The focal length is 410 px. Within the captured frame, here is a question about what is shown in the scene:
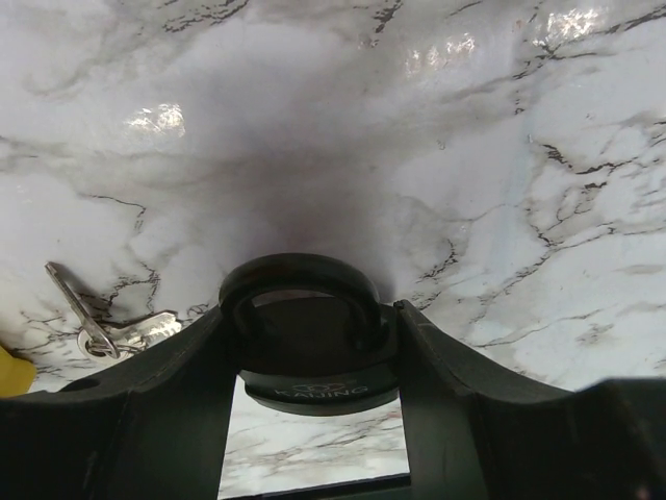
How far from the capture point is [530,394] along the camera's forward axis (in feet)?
0.212

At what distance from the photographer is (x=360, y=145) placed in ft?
0.364

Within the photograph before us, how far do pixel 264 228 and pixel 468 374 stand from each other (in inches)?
2.98

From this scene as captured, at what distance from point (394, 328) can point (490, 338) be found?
68mm

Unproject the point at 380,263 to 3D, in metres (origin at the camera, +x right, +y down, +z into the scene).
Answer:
(0.015, 0.003, 0.142)

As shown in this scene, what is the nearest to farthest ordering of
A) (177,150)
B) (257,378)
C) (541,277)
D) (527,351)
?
(177,150) → (257,378) → (541,277) → (527,351)

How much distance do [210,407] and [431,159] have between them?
3.54 inches

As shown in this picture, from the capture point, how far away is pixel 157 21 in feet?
0.286

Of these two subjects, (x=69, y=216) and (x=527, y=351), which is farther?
(x=527, y=351)

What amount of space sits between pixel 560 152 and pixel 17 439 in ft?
0.440

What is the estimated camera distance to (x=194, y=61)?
0.093 m

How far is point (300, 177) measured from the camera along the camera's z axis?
4.58 inches

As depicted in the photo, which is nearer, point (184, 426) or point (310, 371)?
point (184, 426)

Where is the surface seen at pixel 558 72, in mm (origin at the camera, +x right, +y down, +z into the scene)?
(56, -46, 101)

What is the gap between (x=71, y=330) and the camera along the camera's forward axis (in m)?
0.154

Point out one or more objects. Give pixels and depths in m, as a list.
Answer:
- marble counter (437,157): 0.115 m

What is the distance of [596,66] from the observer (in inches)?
3.98

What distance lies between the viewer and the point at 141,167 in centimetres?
11.0
